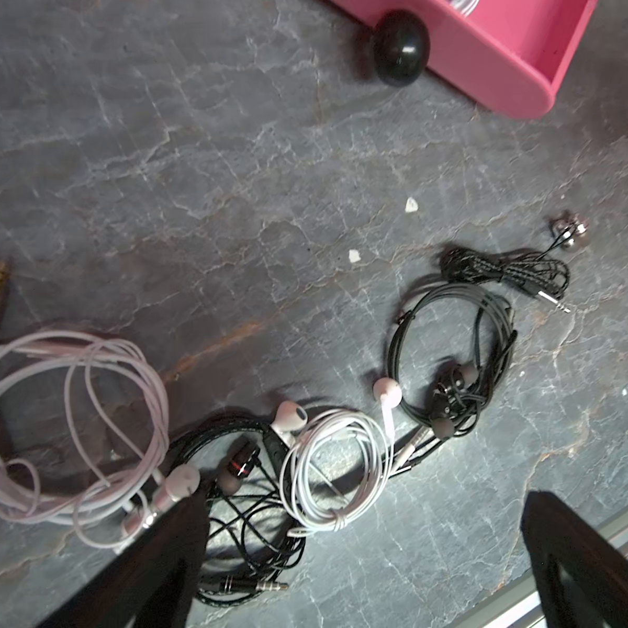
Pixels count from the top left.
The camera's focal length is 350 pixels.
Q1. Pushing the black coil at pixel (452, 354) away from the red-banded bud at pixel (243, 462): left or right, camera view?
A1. right

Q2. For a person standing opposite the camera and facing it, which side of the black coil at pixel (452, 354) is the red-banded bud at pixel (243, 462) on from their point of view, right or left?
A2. right

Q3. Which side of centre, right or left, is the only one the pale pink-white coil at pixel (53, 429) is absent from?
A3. right

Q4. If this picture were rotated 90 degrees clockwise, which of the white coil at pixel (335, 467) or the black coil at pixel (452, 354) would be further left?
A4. the white coil

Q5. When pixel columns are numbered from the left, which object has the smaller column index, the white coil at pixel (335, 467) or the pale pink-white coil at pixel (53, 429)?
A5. the pale pink-white coil

